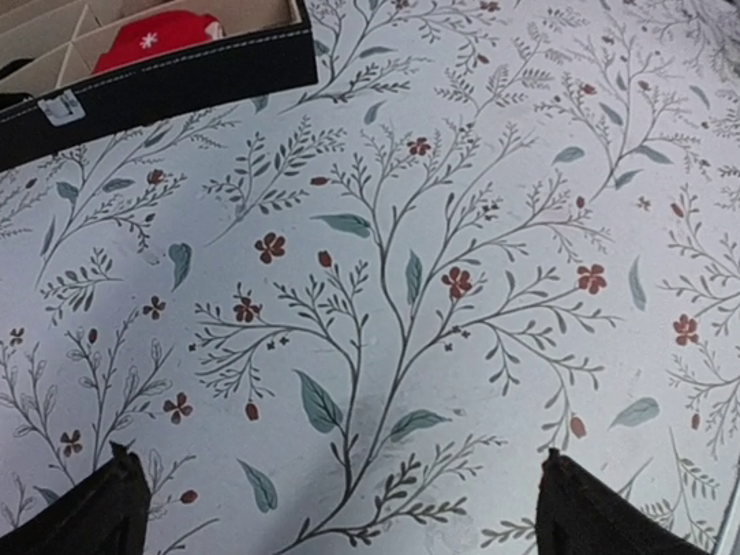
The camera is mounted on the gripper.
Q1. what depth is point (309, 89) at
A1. 11 inches

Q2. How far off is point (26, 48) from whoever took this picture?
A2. 11 inches

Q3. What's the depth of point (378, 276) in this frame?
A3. 9 inches

